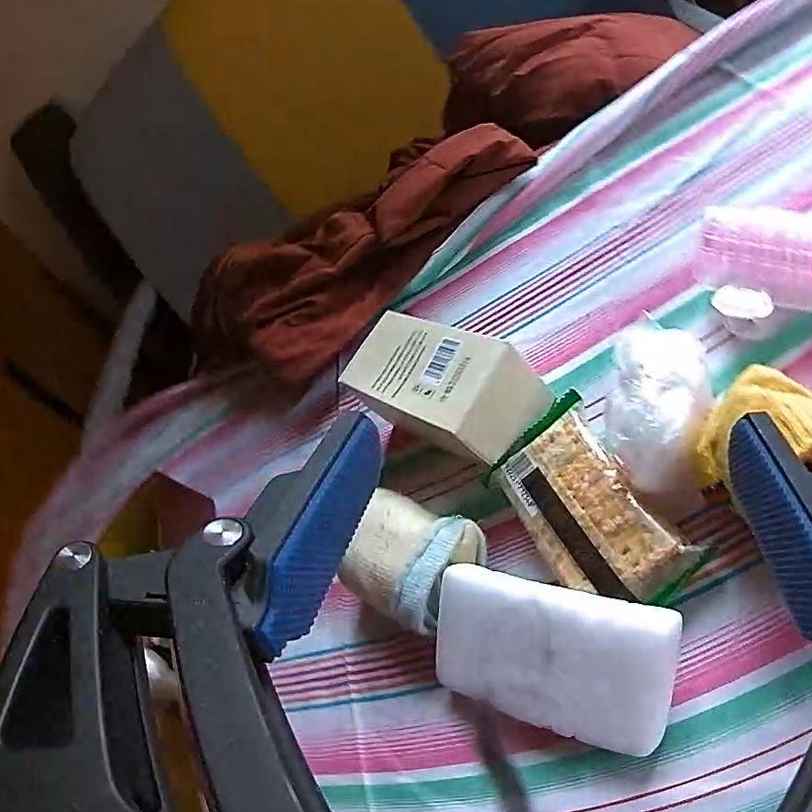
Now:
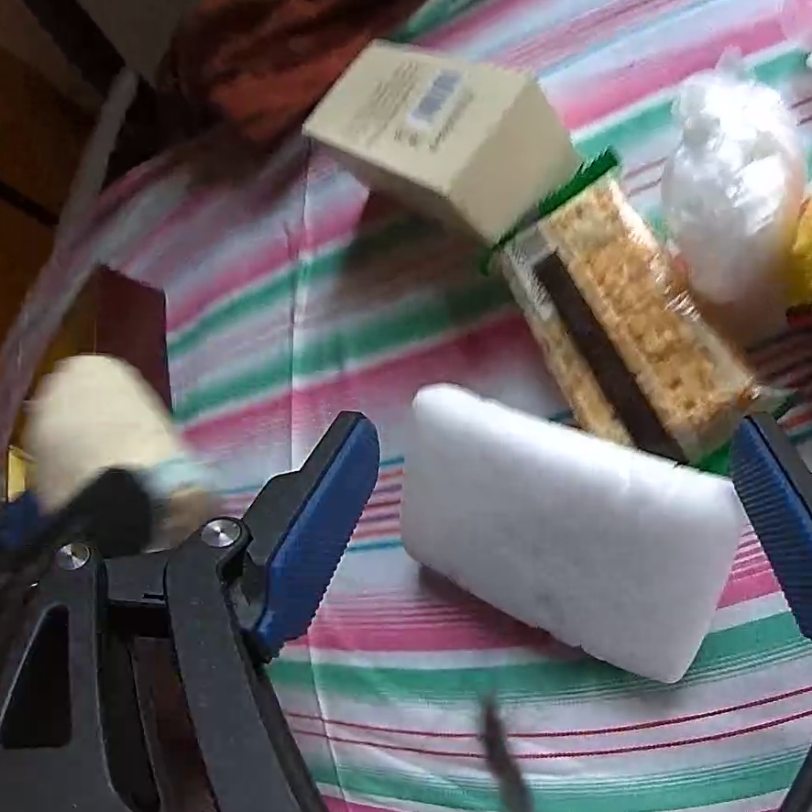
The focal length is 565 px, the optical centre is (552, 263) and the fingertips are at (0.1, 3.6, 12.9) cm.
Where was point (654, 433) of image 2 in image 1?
[613, 584]
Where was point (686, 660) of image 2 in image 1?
[654, 743]
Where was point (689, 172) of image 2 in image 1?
[622, 405]
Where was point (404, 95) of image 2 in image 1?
[417, 359]
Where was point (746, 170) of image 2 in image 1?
[660, 399]
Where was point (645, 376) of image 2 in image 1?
[604, 548]
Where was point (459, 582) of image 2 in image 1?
[479, 699]
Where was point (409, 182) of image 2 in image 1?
[426, 423]
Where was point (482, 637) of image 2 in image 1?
[501, 747]
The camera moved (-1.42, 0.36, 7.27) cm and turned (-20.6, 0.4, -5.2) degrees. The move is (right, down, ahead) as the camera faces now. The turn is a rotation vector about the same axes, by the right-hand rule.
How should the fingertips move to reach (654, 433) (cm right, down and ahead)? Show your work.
Same point in image 1: (613, 584)
Lens distortion: too large to triangulate
Depth ~ 14.5 cm
Right of the camera ~ 2.7 cm
Down from the camera ~ 4.6 cm
From the fingertips = (right, down, depth) - fingertips = (2.7, 4.6, 14.5) - (0.1, 3.6, 12.9) = (2.6, 1.0, 1.6) cm
If I closed now, would that point be between the fingertips? maybe
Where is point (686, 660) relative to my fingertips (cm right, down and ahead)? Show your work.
Same point in image 1: (654, 743)
Lens distortion: too large to triangulate
Depth ~ 11.4 cm
Right of the camera ~ 3.4 cm
Down from the camera ~ 10.0 cm
From the fingertips = (right, down, depth) - fingertips = (3.4, 10.0, 11.4) - (0.1, 3.6, 12.9) = (3.3, 6.4, -1.5) cm
If I closed now, would that point be between the fingertips? no
